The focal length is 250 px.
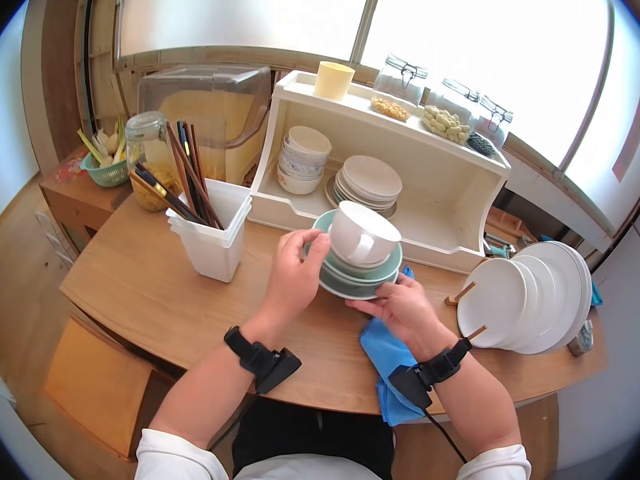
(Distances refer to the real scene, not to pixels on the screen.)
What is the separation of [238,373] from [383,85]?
1.873 ft

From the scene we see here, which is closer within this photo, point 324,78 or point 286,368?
point 286,368

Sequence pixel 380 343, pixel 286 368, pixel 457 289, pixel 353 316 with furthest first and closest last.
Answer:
pixel 457 289
pixel 353 316
pixel 380 343
pixel 286 368

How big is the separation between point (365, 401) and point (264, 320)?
0.216 m

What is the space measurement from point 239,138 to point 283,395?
497 millimetres

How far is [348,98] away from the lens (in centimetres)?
48.2

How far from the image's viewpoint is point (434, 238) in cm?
57.4

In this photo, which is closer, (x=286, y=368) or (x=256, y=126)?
(x=286, y=368)

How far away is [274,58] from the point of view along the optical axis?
1.737 feet

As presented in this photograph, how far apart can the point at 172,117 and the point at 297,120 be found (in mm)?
336

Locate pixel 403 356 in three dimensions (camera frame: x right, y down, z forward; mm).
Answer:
(128, 177, 332)

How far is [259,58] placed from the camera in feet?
1.749

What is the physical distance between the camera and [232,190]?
0.357 metres

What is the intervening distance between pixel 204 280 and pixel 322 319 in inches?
8.62

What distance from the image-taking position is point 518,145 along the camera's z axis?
1.807 ft

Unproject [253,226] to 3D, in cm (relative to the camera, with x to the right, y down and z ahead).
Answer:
(-14.5, -2.8, 52.4)

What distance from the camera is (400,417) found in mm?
291

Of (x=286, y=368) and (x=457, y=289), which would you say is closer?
(x=286, y=368)

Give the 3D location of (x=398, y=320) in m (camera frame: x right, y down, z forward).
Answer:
(0.105, 0.108, 0.307)

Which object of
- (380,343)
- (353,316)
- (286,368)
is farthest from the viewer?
(353,316)

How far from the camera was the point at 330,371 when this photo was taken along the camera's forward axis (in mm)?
349

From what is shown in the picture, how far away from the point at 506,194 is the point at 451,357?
0.922 meters

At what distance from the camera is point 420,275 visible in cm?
52.4
